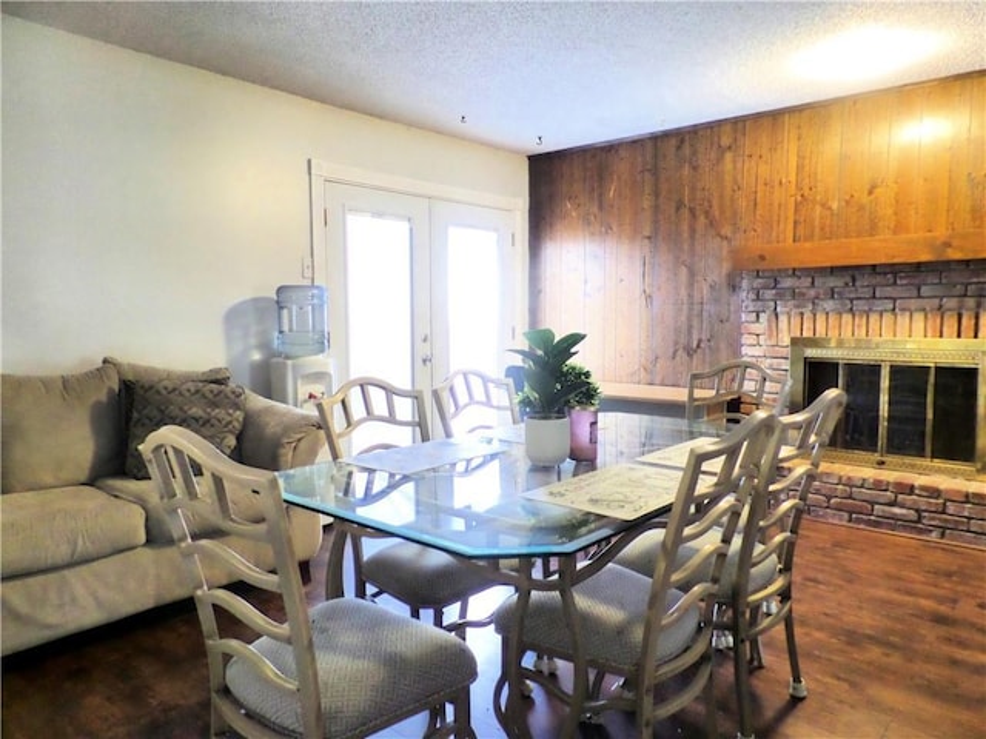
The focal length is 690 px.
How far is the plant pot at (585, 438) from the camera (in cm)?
208.0
